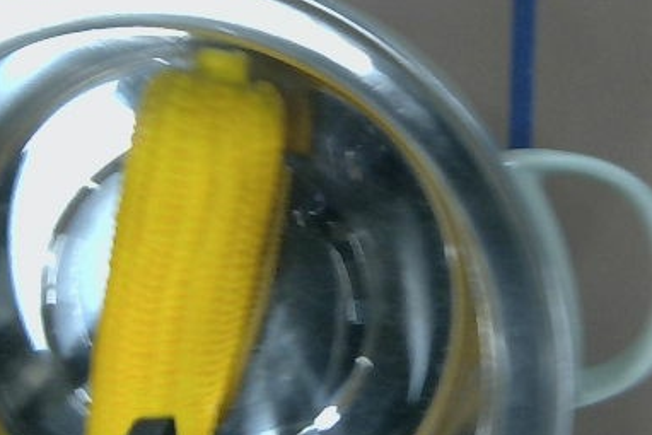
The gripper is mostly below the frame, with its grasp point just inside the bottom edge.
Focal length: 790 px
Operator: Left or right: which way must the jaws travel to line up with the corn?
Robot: left
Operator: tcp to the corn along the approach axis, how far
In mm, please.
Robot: 95
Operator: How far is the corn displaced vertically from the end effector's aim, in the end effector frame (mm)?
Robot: 26 up
